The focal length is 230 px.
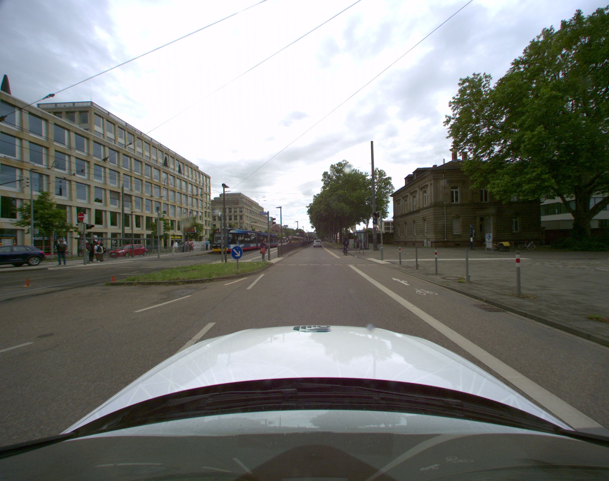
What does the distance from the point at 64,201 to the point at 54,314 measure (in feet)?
135

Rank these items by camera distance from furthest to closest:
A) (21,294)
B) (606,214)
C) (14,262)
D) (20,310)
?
(606,214) → (14,262) → (21,294) → (20,310)

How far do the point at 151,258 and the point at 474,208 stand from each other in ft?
123

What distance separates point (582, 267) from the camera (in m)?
9.54

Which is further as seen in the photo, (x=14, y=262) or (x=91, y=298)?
(x=14, y=262)

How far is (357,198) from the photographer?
142ft

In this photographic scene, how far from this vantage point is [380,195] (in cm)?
4485

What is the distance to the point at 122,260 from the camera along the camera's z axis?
20259mm

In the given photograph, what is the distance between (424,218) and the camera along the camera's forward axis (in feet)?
104

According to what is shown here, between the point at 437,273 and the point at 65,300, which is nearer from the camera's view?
the point at 65,300

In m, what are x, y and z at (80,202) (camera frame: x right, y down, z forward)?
(-35.16, -5.65, 35.10)

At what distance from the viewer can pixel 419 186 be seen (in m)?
33.0

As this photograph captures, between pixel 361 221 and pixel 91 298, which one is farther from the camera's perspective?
pixel 361 221

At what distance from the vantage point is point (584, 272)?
841cm

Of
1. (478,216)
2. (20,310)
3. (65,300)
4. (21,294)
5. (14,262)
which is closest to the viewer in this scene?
(20,310)

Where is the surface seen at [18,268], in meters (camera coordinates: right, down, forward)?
(-20.76, 2.04, 16.29)

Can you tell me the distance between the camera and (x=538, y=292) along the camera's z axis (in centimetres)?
584

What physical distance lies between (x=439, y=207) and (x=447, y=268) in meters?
21.0

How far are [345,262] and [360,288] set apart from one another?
25.9ft

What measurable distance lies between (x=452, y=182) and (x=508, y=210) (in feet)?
24.7

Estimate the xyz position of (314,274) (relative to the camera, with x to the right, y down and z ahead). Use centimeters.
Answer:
(23, 153, 989)

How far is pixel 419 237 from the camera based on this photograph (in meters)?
33.4

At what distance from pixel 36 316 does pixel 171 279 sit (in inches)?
139
